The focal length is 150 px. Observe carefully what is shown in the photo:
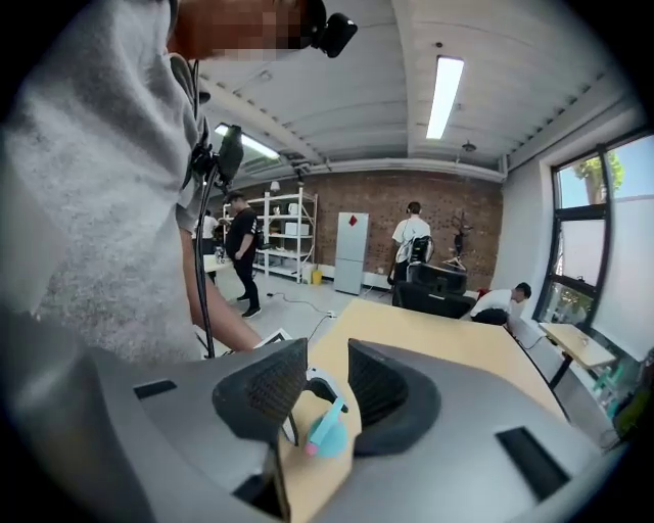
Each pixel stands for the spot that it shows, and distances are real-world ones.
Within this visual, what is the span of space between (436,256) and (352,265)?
5.514 feet

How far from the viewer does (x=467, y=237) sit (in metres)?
2.271

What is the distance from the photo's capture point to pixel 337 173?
121.53 inches

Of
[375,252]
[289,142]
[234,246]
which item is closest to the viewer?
[234,246]

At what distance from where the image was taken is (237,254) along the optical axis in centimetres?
156.2

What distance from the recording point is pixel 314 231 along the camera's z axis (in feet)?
11.251

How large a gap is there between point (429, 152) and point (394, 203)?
1.195m

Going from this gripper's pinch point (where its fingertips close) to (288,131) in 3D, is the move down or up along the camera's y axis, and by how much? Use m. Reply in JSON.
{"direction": "up", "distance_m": 2.274}

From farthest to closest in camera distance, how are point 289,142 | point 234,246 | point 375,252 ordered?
point 375,252, point 289,142, point 234,246

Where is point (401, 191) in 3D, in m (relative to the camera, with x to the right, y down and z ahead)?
(1.435, -1.393, 2.661)

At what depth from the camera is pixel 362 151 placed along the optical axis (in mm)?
2654

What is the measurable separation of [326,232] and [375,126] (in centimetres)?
224.9

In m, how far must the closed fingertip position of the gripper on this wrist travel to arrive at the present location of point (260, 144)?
2.840

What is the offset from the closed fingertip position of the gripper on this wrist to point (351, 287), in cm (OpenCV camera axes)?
(44.6, 39.5, 267.4)

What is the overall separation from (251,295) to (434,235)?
10.633 feet

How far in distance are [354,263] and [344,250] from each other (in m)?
0.272

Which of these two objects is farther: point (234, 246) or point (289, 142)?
point (289, 142)

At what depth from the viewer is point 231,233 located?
5.320 feet

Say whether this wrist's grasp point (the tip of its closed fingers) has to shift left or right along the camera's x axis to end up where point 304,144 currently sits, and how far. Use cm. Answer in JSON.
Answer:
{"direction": "left", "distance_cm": 43.1}

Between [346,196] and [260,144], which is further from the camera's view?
[346,196]

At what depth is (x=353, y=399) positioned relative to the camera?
14.13 inches

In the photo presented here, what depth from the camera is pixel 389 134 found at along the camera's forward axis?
194.9 centimetres

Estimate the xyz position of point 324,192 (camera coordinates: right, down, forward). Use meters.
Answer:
(-0.060, -1.601, 3.296)

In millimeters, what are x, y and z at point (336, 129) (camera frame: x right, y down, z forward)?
(155, -2166, 2021)

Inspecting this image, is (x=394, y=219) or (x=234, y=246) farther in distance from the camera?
(x=394, y=219)

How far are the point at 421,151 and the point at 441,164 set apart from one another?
510mm

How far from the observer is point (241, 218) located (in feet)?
5.152
